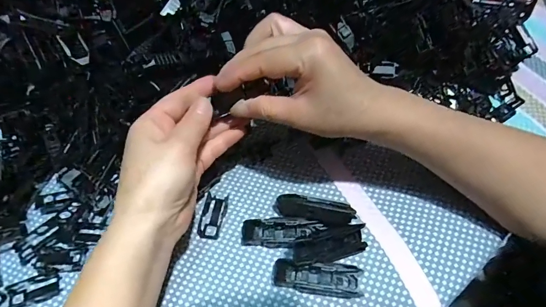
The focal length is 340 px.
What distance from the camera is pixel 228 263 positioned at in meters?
0.279

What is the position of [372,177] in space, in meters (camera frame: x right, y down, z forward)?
(0.092, 0.022, 0.314)

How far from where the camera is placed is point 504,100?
1.109ft

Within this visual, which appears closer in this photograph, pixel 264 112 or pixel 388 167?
pixel 264 112

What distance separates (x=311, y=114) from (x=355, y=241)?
11.6 centimetres

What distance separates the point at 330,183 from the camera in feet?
1.029

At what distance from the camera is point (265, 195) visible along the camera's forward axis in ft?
1.021

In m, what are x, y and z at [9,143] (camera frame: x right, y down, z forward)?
(-0.239, -0.009, 0.309)

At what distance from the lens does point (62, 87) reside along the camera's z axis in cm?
32.8

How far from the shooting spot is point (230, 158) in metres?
0.334

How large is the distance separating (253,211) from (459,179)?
16.8cm

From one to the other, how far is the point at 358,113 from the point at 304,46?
5.8 cm

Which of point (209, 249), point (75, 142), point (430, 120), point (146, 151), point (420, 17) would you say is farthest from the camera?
point (420, 17)

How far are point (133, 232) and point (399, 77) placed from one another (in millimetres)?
280

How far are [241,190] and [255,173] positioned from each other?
22 millimetres

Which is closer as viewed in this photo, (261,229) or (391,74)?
(261,229)

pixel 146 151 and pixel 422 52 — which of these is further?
pixel 422 52

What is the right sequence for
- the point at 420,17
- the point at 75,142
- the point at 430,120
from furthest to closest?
the point at 420,17 > the point at 75,142 > the point at 430,120

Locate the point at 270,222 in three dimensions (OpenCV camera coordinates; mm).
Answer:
(-2, 57, 281)

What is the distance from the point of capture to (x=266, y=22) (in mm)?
257

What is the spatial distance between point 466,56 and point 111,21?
14.22 inches

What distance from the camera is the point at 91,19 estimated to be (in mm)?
336

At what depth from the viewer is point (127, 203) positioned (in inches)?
8.14
